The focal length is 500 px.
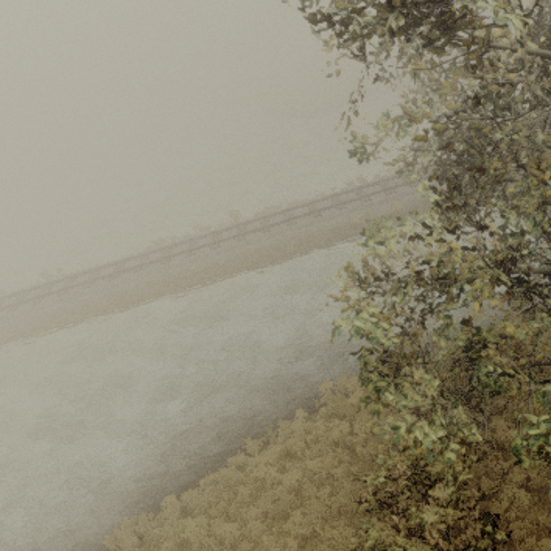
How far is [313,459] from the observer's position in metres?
13.3

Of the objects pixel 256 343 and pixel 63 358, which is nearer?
pixel 256 343

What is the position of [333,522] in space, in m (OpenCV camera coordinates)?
(1.40, 5.96, 11.28)

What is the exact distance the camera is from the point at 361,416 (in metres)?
13.6

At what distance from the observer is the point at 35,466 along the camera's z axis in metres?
18.0

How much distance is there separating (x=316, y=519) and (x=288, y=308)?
11.3 m

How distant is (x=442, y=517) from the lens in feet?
25.4

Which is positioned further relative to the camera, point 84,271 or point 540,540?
point 84,271

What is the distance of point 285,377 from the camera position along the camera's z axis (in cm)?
1744

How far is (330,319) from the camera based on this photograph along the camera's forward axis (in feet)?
65.0

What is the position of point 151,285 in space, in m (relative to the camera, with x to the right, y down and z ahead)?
(-6.11, 0.70, 27.23)

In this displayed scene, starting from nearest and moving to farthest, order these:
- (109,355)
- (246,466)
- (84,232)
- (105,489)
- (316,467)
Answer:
(316,467)
(246,466)
(105,489)
(109,355)
(84,232)

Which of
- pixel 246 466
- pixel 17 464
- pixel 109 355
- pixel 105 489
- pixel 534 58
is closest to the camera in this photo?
pixel 534 58

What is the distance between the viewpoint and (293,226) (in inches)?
1086

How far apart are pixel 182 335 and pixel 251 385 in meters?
6.02

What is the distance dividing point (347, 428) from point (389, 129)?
7742 millimetres

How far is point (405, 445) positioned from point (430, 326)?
1013 centimetres

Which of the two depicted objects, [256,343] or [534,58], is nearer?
[534,58]

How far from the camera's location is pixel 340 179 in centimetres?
3499

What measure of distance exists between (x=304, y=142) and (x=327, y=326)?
30.2m
